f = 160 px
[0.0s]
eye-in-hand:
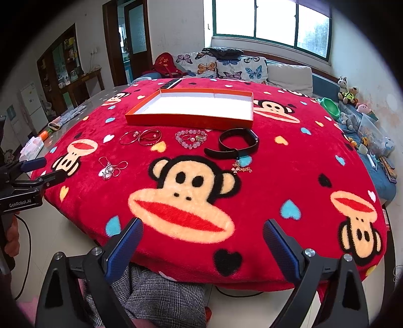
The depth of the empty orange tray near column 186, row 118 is 28.0 cm.
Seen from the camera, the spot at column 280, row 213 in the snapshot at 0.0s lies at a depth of 16.3 cm.
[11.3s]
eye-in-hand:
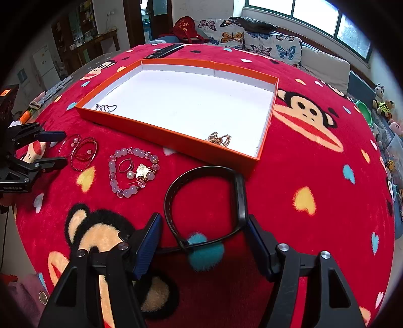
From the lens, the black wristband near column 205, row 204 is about 12.8 cm away.
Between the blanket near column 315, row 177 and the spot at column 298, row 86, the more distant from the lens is the spot at column 298, row 86.
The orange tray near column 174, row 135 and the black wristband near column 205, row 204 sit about 6.5 cm from each other.
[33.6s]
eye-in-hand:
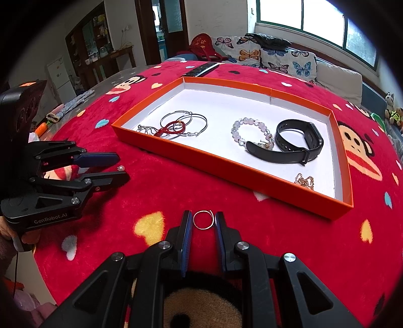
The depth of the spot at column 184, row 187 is 15.0 cm.
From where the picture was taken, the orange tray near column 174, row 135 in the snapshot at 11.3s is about 12.9 cm away.
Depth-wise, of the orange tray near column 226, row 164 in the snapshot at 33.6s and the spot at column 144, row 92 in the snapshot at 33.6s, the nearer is the orange tray near column 226, row 164 in the snapshot at 33.6s.
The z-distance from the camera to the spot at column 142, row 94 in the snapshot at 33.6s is 31.2 cm.
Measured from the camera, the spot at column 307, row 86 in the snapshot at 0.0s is 129.5 cm away.
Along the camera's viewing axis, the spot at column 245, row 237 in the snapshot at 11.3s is 10.6 cm out.
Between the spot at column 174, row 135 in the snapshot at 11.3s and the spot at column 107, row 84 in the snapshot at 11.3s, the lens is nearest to the spot at column 174, row 135 in the snapshot at 11.3s.
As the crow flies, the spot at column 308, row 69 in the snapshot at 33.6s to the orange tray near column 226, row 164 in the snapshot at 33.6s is 167.9 cm.
